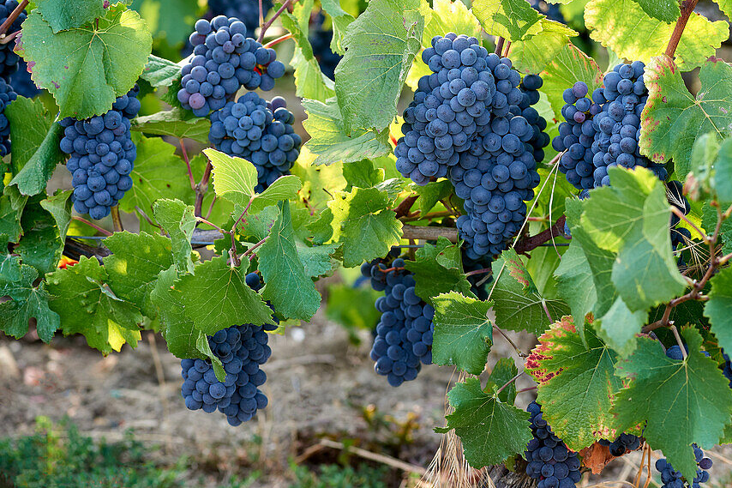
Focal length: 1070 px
How long is the bunch of purple grapes at (475,139), as best you can tell? Answer: 0.190m.
I need the width of the bunch of purple grapes at (475,139). Answer: 0.126m.
Check whether the width of the green grape leaf at (676,400) is under 0.07m. Answer: No.
